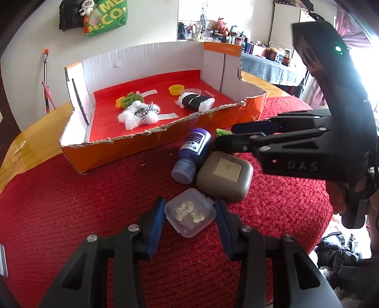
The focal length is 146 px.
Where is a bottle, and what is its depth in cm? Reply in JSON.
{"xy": [193, 154], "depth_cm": 13.1}
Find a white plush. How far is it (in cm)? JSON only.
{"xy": [140, 115], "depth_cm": 18.1}
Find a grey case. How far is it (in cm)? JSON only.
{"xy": [225, 176], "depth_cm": 12.3}
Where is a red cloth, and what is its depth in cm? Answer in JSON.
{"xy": [70, 213], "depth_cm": 10.6}
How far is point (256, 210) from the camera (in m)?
0.12
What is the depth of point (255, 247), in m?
0.06
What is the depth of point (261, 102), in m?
0.18
